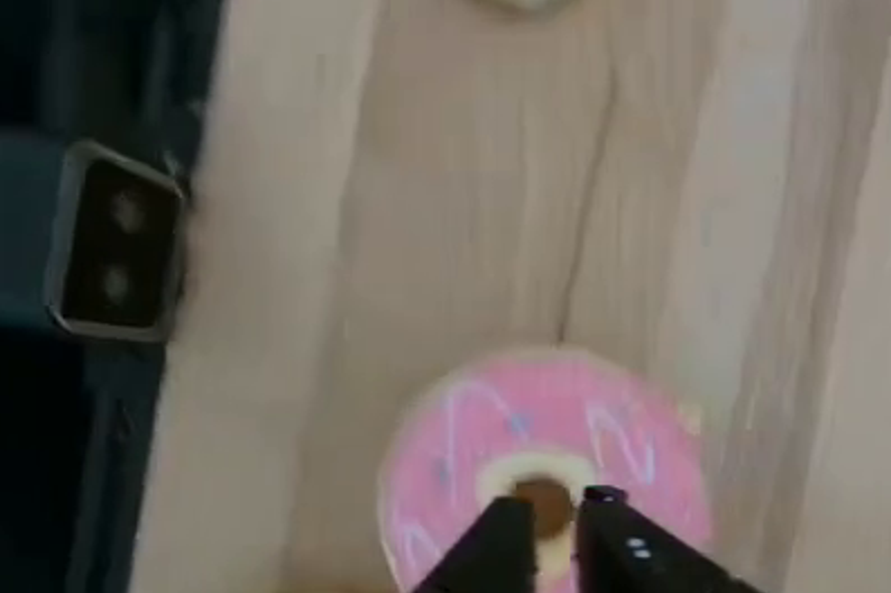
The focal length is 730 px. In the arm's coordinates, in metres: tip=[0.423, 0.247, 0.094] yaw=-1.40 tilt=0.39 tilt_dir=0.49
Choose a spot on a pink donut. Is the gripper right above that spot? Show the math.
Pink donut: pixel (533, 405)
Where the gripper would land: (562, 477)
Error right in the image: about -0.006 m
Error up in the image: about 0.015 m
Image right, in the arm's axes = (cos(yaw), sin(yaw)) = (cos(-1.40), sin(-1.40)) = (0.170, -0.985)
Image up, in the arm's axes = (-sin(yaw), cos(yaw)) = (0.985, 0.170)
Move = error right * image right + error up * image up = -0.006 * (0.170, -0.985) + 0.015 * (0.985, 0.170) = (0.014, 0.008) m
New position = tip + move = (0.423, 0.247) + (0.014, 0.008) = (0.437, 0.255) m
Length of the move = sqrt(0.014^2 + 0.008^2) = 0.016 m
Lined up (within 0.02 m)? 0.016 < 0.02, so yes
